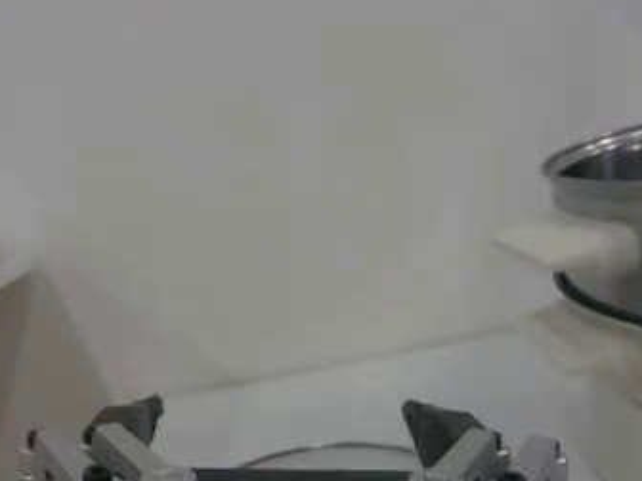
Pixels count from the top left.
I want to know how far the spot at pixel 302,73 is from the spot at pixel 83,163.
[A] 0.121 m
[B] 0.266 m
B

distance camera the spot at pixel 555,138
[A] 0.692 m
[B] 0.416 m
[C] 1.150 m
A

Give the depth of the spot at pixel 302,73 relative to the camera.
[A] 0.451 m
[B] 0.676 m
B

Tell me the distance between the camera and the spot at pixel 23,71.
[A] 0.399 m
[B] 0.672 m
B

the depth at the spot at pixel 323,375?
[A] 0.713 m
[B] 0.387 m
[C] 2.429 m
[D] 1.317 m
A

